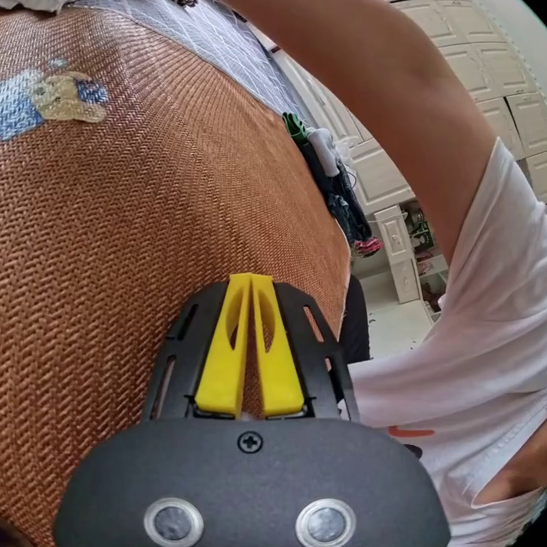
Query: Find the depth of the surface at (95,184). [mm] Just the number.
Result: 71
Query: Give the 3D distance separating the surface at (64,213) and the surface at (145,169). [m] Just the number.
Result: 0.050
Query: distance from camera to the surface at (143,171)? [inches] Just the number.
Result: 3.7
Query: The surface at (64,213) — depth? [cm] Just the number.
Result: 6.0
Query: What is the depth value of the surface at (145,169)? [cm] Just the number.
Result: 9.5
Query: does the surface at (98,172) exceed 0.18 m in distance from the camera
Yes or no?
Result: No
